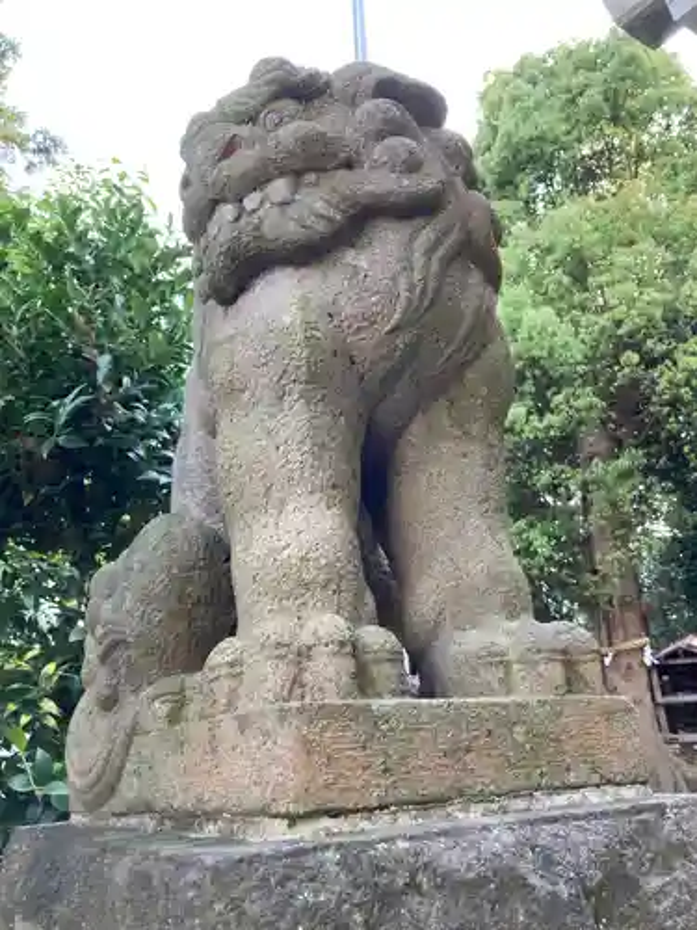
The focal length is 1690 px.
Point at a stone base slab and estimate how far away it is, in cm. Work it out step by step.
Position in the image: (378, 756)
Endpoints: (121, 778), (638, 737)
Span in the image = sqrt((638 - 121)^2 + (778 - 737)^2) = 519 px
True span ≈ 56.1 cm
Depth = focal length * true span / span in the image = 1690 * 56.1 / 519 = 182.7 cm
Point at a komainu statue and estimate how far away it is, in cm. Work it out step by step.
Position in the image: (320, 454)
Endpoints: (259, 806), (381, 69)
Span in the image = sqrt((381 - 259)^2 + (806 - 69)^2) = 747 px
True span ≈ 91.0 cm
Depth = focal length * true span / span in the image = 1690 * 91.0 / 747 = 205.9 cm
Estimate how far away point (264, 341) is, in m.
2.023
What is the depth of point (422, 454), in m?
2.120
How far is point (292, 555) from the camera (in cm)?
194.4
